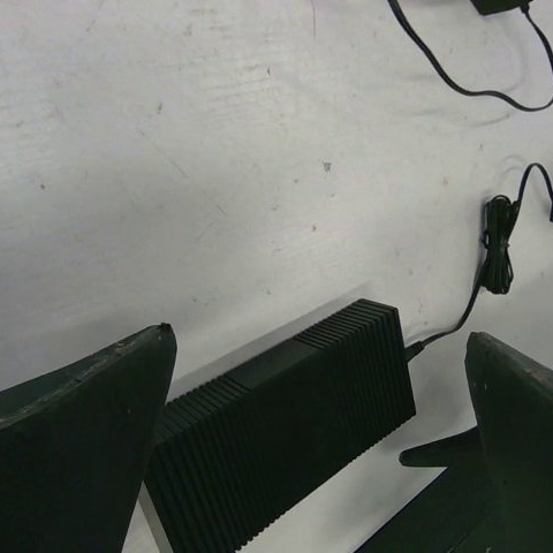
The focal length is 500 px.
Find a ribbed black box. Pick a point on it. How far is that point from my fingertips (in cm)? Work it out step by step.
Where the fingertips would meet: pixel (317, 339), depth ≈ 14.9 cm
Ribbed black box: pixel (298, 416), depth ≈ 22.2 cm
Forward = object depth - fingertip depth = 22.2 - 14.9 = 7.3 cm
Right of the fingertips ≈ -1.1 cm
Down from the fingertips ≈ 4.3 cm
Distance = √(forward² + right² + down²) = √(7.3² + (-1.1)² + 4.3²) = 8.5 cm
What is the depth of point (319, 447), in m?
0.232
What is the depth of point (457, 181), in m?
0.316
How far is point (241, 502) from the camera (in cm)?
20.7
